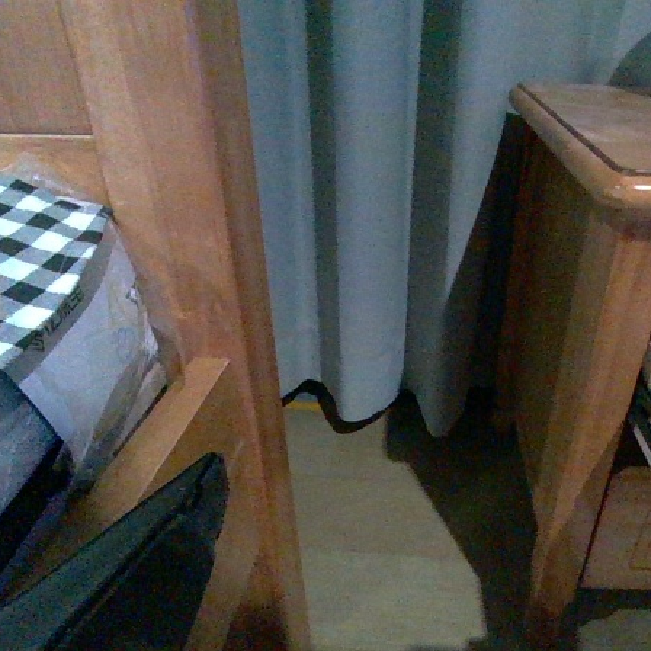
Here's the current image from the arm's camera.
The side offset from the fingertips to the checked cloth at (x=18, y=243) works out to 0.176 m to the left.
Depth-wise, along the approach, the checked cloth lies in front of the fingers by 0.164 m.
